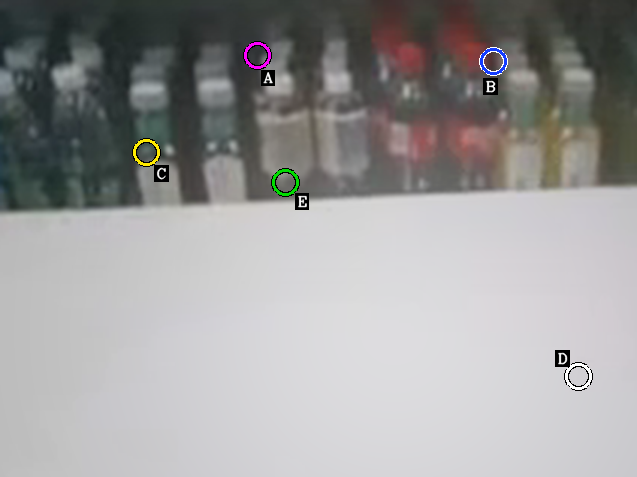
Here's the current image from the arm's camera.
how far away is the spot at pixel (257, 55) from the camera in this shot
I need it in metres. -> 1.33
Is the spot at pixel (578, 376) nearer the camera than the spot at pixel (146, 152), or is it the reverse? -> spot at pixel (578, 376)
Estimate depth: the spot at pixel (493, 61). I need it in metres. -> 1.28
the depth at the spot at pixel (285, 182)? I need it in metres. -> 1.25
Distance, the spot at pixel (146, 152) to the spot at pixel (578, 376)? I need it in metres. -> 0.98
